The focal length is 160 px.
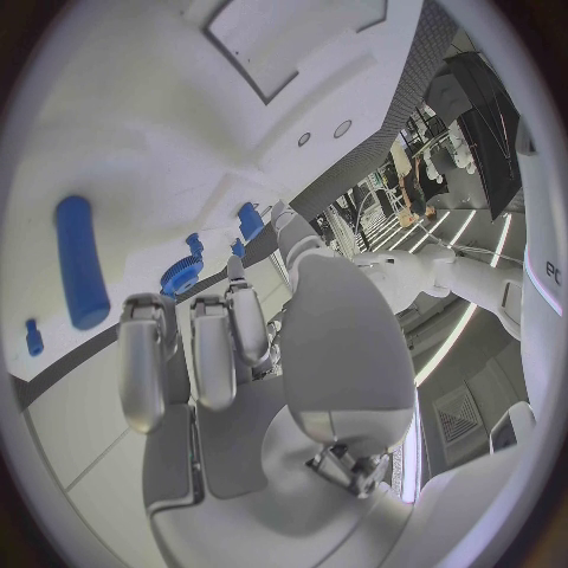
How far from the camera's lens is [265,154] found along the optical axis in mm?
108

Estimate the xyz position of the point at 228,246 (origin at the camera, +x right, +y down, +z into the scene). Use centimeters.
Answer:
(-8.3, -5.1, 25.8)

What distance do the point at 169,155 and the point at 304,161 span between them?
0.440 feet

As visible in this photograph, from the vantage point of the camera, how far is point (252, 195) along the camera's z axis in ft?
0.496

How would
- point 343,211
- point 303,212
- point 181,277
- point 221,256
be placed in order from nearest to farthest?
1. point 181,277
2. point 221,256
3. point 303,212
4. point 343,211

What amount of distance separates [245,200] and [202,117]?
0.308 feet

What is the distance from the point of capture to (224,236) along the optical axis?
0.679 ft

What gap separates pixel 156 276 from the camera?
155mm

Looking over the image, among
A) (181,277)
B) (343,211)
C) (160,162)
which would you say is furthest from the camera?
(343,211)

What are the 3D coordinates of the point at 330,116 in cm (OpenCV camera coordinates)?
(4.3, -11.0, 9.9)

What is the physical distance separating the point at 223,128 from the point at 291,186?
135 millimetres

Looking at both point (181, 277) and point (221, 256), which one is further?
point (221, 256)

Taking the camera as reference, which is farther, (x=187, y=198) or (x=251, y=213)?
(x=251, y=213)

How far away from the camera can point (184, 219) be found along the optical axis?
116 mm

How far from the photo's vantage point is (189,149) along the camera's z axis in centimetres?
6.7

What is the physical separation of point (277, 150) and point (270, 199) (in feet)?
0.235

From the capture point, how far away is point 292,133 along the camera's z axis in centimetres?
10.0

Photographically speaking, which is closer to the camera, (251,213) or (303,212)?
(251,213)

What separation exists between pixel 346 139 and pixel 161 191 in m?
0.191

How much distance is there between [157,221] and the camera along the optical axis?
93mm

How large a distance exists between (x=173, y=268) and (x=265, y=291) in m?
1.218

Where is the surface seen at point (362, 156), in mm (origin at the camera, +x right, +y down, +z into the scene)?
(186, -226, 282)

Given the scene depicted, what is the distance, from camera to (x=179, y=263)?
17.0 centimetres
